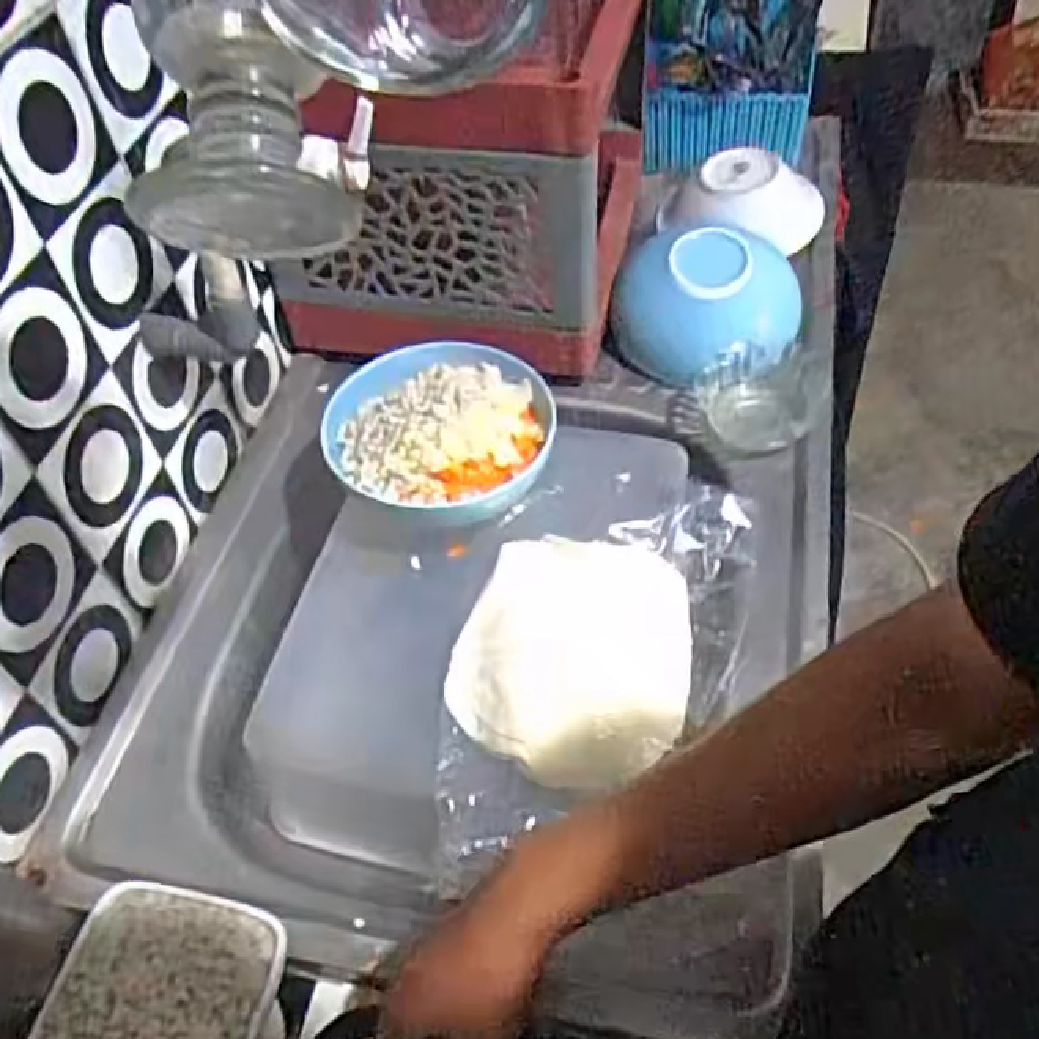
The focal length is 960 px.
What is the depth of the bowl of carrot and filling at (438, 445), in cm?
75.7
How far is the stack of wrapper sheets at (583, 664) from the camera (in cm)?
66.9
